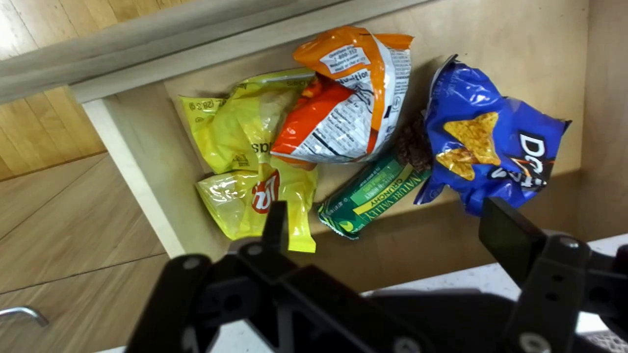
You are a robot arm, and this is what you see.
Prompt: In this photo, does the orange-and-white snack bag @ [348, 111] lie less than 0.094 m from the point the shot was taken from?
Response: No.

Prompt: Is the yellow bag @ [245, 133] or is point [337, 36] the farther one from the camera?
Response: Between the yellow bag @ [245, 133] and point [337, 36], the greater distance from the camera belongs to the yellow bag @ [245, 133].

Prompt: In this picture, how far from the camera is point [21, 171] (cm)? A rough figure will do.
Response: Point [21, 171] sits 114 cm from the camera.

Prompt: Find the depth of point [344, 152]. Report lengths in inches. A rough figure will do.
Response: In this image, the depth of point [344, 152] is roughly 10 in.

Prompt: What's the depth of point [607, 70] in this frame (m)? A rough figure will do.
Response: The depth of point [607, 70] is 0.27 m.

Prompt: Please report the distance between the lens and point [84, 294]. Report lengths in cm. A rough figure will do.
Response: The estimated depth of point [84, 294] from the camera is 40 cm.

